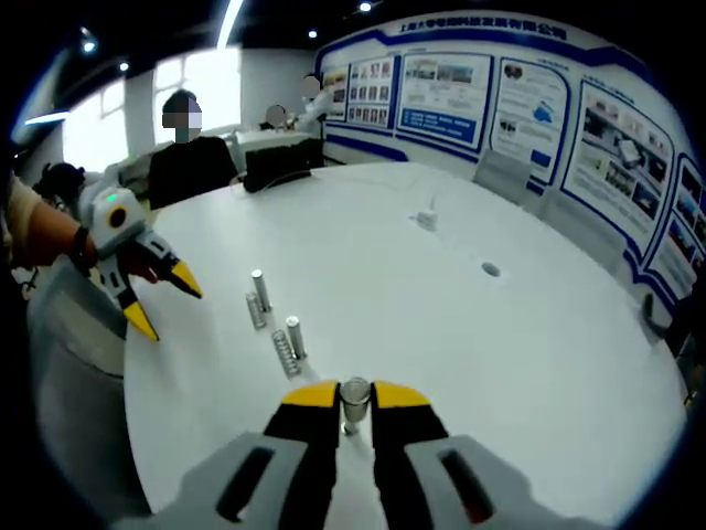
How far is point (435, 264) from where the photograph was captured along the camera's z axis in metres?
0.378

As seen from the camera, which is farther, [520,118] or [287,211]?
[520,118]

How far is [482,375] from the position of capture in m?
0.219

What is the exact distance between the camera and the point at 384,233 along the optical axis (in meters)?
0.443

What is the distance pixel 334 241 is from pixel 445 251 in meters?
0.206

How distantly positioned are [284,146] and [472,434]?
741mm

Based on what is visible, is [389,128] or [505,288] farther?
[389,128]

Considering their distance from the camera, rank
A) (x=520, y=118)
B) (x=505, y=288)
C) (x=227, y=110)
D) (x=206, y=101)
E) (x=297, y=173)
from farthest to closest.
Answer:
1. (x=227, y=110)
2. (x=206, y=101)
3. (x=520, y=118)
4. (x=297, y=173)
5. (x=505, y=288)

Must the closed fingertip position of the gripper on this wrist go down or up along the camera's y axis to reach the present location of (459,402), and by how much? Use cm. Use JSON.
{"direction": "down", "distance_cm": 7.1}

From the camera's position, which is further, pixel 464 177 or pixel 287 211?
pixel 464 177

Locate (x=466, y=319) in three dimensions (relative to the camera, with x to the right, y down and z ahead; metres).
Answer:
(0.148, 0.062, 0.285)

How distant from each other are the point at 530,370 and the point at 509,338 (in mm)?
57

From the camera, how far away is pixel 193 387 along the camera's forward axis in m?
0.180

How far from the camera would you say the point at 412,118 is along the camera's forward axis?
223.4 centimetres

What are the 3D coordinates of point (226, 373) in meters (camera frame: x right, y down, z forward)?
(-0.137, 0.106, 0.201)

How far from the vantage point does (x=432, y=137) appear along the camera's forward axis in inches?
83.87

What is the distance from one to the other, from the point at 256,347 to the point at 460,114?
2503 mm

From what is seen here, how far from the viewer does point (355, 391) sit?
0.113 meters

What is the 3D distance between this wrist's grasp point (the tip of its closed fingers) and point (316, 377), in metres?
0.108

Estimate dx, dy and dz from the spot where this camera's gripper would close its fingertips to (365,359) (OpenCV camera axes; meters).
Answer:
(0.006, 0.029, 0.109)

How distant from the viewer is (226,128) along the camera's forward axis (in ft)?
10.333

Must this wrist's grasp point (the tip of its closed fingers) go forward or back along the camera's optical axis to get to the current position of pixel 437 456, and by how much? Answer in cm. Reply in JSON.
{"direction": "back", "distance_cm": 7.9}

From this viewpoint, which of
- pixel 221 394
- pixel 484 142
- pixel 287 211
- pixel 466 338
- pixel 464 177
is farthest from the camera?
pixel 464 177

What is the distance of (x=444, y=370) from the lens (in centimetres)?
22.6

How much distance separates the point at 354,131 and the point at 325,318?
12.226ft

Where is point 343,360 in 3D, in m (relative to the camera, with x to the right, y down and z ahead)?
(-0.014, 0.092, 0.232)

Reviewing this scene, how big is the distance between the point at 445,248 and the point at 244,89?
4651mm
